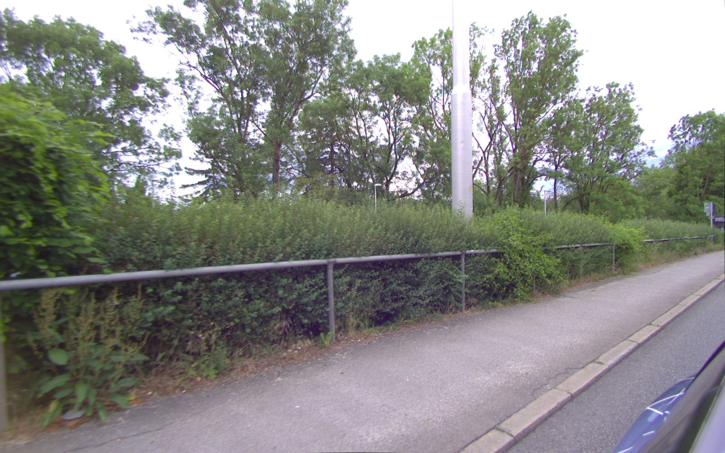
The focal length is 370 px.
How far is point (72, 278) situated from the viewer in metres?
2.64

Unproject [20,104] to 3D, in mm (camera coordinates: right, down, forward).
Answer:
(-2740, -918, 3043)

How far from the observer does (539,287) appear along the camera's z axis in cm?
749

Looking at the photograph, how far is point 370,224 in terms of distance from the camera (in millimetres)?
5427

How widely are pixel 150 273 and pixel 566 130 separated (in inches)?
1605

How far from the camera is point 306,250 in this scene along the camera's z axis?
162 inches

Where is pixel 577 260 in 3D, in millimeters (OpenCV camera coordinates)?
(5187, 862, 8848)

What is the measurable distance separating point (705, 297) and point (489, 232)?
5.09m

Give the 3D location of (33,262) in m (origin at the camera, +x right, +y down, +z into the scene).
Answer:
(-2.28, 0.27, 2.64)

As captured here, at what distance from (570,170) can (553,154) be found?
4763mm

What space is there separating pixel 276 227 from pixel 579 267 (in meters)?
7.86

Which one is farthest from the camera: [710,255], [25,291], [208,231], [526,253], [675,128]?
[675,128]

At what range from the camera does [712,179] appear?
41555 mm

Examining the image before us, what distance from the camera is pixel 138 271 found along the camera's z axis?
3.02 metres

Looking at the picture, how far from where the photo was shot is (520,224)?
7.74 meters

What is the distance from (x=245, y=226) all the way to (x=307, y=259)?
842 mm

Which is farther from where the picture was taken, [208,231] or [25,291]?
[208,231]

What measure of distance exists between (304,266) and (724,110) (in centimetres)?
5571

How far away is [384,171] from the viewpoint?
28389mm

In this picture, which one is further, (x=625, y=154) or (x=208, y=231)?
(x=625, y=154)

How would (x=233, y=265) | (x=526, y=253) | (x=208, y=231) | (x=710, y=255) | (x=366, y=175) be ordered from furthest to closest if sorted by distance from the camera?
(x=366, y=175) → (x=710, y=255) → (x=526, y=253) → (x=208, y=231) → (x=233, y=265)

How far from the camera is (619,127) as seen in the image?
38813 mm

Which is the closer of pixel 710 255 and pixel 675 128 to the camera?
pixel 710 255
